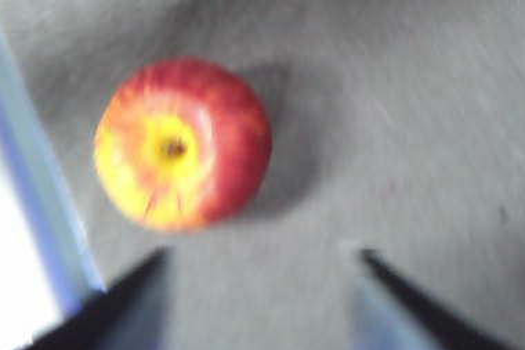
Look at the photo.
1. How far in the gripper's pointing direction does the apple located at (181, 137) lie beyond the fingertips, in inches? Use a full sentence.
Measured along the approach axis, the fingertips are short of the apple located at (181, 137) by 4.9 inches.
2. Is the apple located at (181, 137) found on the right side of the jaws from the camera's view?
No
